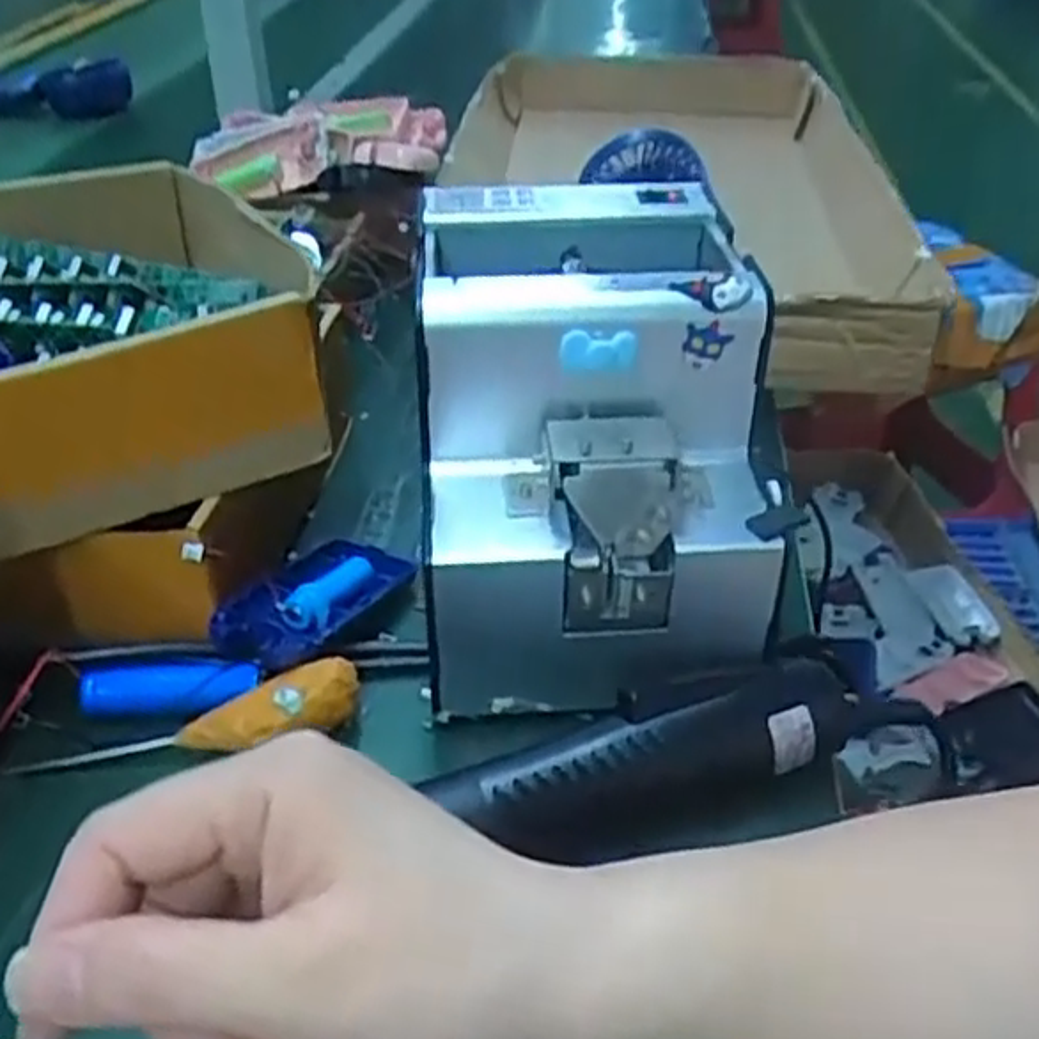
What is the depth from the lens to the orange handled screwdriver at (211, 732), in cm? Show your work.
Edge pixels: (15, 774), (352, 662)
True size parallel to the image plane ≈ 13.1 cm
Size in pixels = √((352 − 15)² + (774 − 662)²) = 355 px
Focal length ≈ 1070 px
Depth = focal length × true size ÷ size in pixels = 1070 × 13.1 ÷ 355 = 39.5 cm
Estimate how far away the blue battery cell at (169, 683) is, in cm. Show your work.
Edge pixels: (78, 695), (259, 680)
True size parallel to the image plane ≈ 6.9 cm
Size in pixels = √((259 − 78)² + (695 − 680)²) = 182 px
Depth = focal length × true size ÷ size in pixels = 1070 × 6.9 ÷ 182 = 40.6 cm
